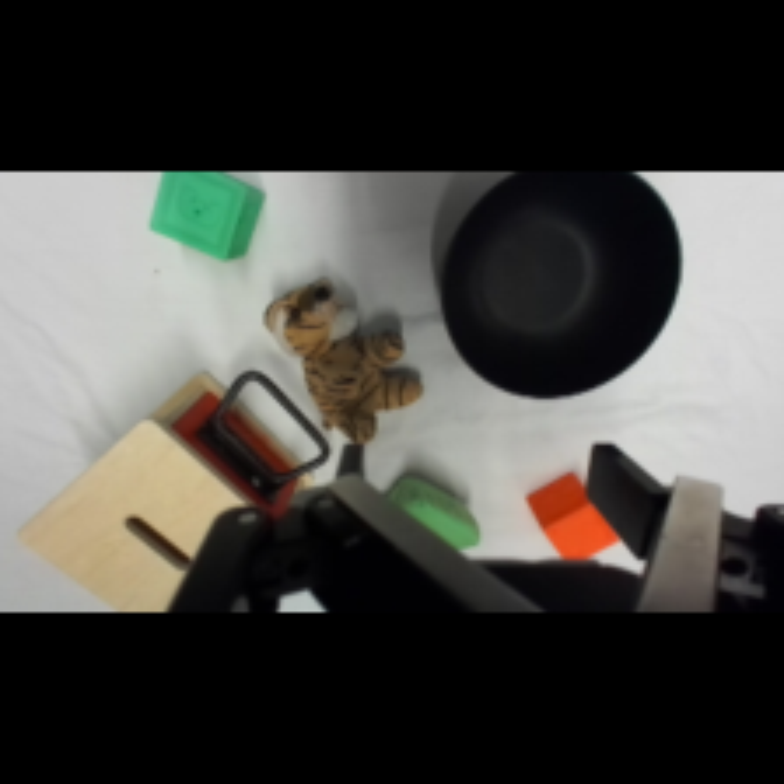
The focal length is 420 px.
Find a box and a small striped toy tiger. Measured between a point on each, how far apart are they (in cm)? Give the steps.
Box: at (127, 512), depth: about 32.2 cm
Small striped toy tiger: at (344, 362), depth: about 34.1 cm
Difference in the image plane: about 20.0 cm
Depth difference = 34.1 - 32.2 = 1.9 cm
Straight-line distance = sqrt(difference in the image plane^2 + depth difference^2) = sqrt(20.0^2 + 1.9^2) = 20.1 cm
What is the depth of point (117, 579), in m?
0.343
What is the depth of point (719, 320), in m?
0.394
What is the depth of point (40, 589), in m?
0.475
